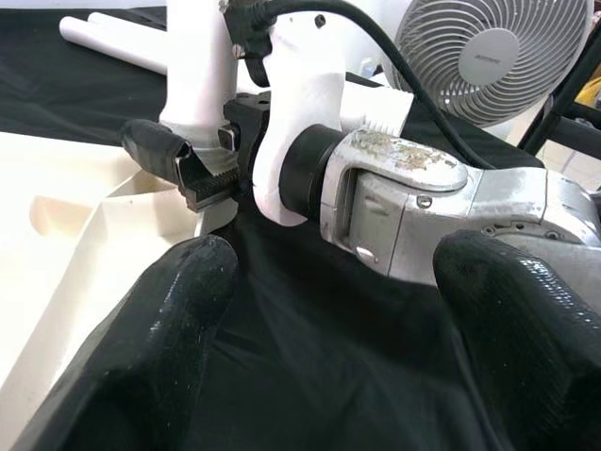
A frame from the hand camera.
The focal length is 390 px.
what depth is point <371, 154> at
Use mm. A rough figure will do.
approximately 159 mm
Give me the range from the camera to point <500, 361>. Use mm. A rough figure will do.
approximately 71 mm
Find out if point <181, 391> is farther than 100 mm from the camera
nope
Which is the closer of the two, point <14, 67> or point <350, 163>?
point <350, 163>
Along the viewing direction, how far away is point <553, 218>? Use mm. A rough figure will do.
approximately 132 mm
Estimate how far from the lens point <585, 272> is. Use mm. A rough figure will do.
approximately 130 mm
Point <14, 67> from point <371, 154>, distance? Use mm. A rough figure will do.
approximately 423 mm
Calculate the distance from point <500, 361> to point <181, 391>. Use mm. A rough figure will do.
approximately 58 mm
